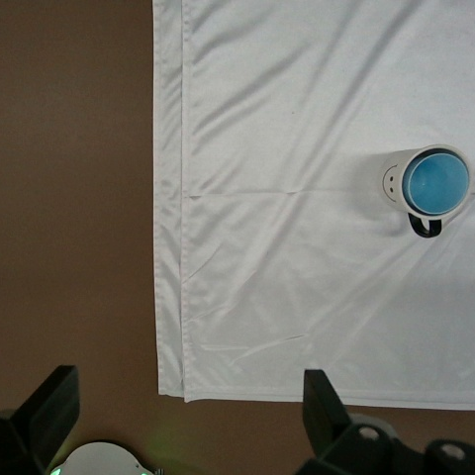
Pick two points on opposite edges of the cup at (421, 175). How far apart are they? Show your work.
Actual span ≈ 11.3 cm
Edge pixels: (397, 151), (458, 212)
Span in pixels = √((458 - 397)² + (212 - 151)²) = 86 px
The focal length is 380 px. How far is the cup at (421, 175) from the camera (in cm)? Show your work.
Depth = focal length · actual span / span in pixels = 380 · 11.3 / 86 = 49.9 cm
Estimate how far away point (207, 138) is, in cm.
56.1
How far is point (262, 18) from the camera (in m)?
0.53
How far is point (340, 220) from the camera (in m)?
0.58
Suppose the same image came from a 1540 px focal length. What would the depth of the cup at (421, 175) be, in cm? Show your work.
Depth = focal length · actual span / span in pixels = 1540 · 11.3 / 86 = 202.3 cm
